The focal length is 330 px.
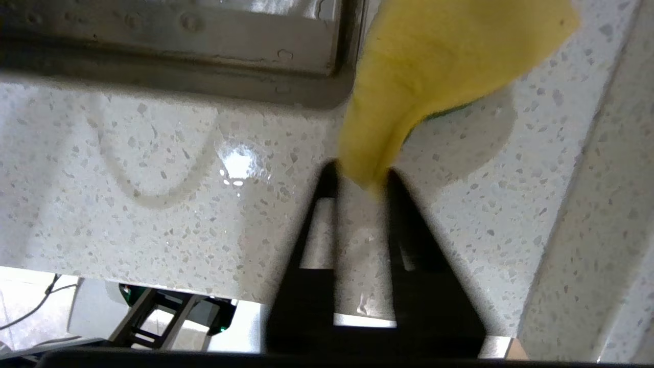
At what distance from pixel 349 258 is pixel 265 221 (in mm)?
45

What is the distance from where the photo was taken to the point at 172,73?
0.501 feet

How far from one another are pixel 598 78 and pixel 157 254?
21.5 cm

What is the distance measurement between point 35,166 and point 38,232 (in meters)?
0.04

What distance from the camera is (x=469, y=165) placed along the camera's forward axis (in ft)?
0.47

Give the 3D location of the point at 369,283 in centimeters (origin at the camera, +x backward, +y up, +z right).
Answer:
(-16.6, -5.1, 2.1)

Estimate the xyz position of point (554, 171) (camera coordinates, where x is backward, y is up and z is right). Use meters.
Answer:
(-0.142, 0.005, 0.099)

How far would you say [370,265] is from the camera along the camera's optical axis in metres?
0.16

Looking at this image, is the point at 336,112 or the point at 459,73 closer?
the point at 459,73

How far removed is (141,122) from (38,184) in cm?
6.6

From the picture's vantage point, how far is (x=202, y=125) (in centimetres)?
14.7

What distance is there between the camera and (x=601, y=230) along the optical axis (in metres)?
0.13

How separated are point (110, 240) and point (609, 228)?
223mm

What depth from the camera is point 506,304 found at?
16.4cm

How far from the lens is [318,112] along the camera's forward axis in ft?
0.47

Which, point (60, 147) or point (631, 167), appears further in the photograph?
point (60, 147)

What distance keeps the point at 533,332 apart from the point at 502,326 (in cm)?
1.6

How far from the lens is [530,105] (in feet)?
0.44

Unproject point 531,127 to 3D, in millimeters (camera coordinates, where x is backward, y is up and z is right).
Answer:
(-137, 23, 86)

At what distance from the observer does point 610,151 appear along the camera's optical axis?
127 mm
